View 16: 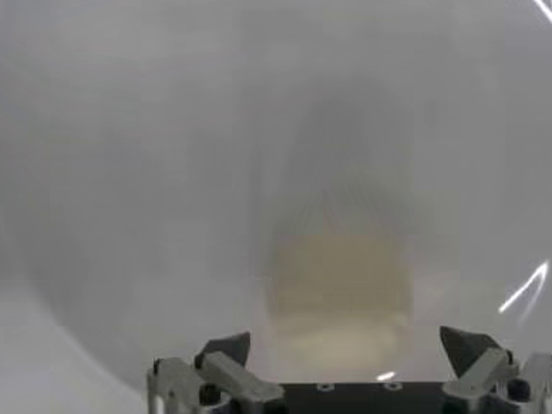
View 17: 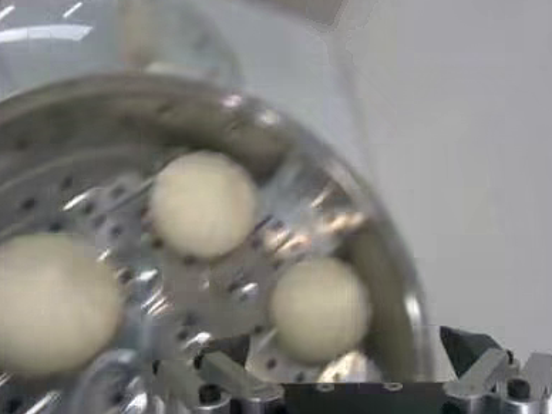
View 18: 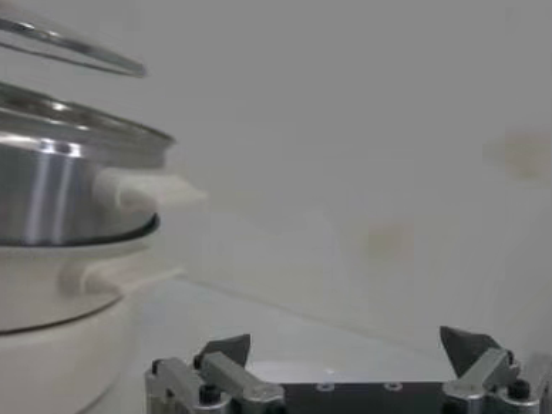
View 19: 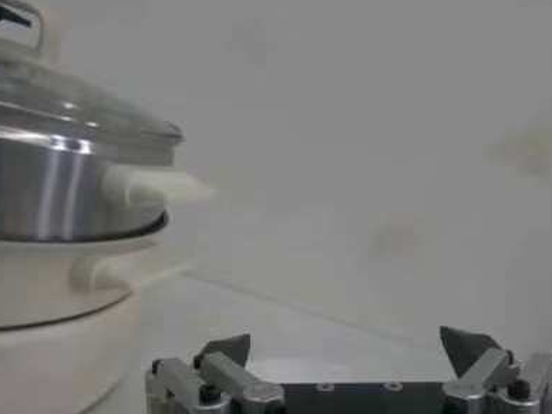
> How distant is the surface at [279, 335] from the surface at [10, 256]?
37.1 cm or so.
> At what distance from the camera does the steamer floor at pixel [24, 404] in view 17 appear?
It's about 25.5 cm away.
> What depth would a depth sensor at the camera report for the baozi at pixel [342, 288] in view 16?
About 26.1 cm.
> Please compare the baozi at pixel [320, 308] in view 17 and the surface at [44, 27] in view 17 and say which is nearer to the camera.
Looks like the baozi at pixel [320, 308] in view 17.
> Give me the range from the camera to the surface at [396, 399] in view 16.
The camera is 14.9 cm from the surface at [396, 399] in view 16.
